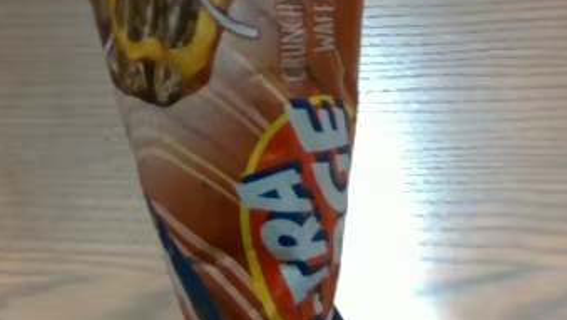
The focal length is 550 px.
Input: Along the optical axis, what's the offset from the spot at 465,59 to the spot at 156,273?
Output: 7.5 centimeters
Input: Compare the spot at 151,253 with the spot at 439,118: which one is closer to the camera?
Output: The spot at 439,118
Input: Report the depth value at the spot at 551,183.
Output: 23.6 centimeters
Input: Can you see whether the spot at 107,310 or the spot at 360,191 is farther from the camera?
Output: The spot at 107,310
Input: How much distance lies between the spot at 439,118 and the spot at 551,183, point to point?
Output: 6.1 centimeters
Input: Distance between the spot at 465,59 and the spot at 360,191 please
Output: 7.3 centimeters
